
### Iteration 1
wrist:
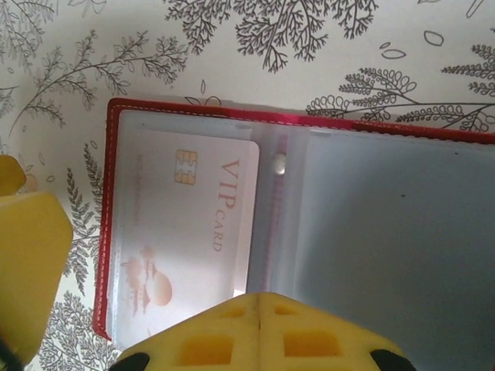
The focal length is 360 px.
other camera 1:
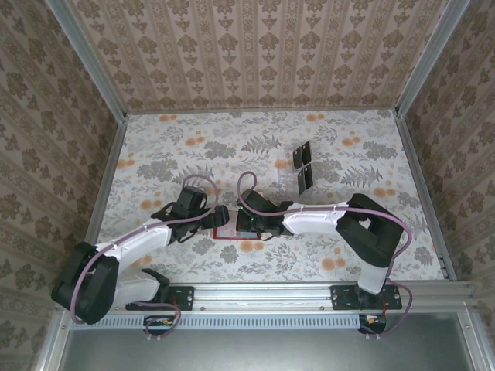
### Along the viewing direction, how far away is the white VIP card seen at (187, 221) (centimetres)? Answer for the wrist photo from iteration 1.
13.4 centimeters


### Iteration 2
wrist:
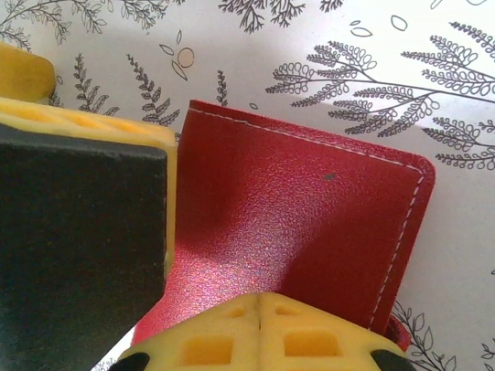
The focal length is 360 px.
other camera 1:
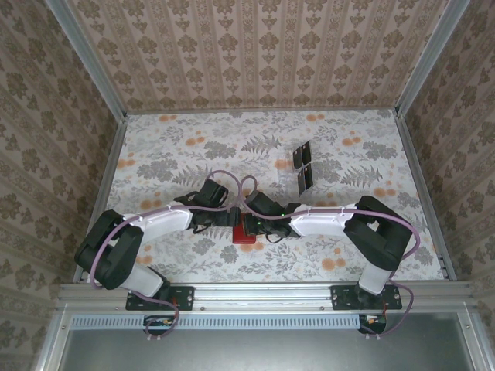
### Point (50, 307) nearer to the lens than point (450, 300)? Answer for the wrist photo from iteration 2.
yes

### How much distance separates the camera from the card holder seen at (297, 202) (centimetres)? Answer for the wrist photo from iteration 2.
9.5 centimeters

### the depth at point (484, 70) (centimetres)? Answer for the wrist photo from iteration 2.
8.9 centimeters

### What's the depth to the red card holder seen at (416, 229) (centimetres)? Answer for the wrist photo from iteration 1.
9.4 centimeters

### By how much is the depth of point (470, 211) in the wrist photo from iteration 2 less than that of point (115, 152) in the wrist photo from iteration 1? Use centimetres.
6.1 centimeters

